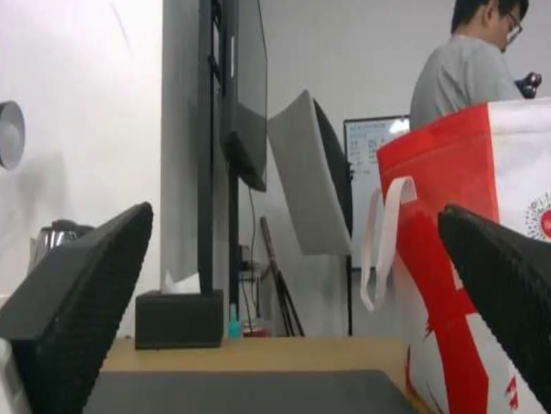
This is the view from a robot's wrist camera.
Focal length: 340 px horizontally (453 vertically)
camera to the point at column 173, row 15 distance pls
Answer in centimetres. 105.1
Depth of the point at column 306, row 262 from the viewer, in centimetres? 342.9
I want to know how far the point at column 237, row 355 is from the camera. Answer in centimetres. 77.5
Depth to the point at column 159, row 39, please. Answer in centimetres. 96.1
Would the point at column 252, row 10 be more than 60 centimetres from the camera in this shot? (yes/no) yes
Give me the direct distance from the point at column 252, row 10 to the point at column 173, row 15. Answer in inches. 10.7
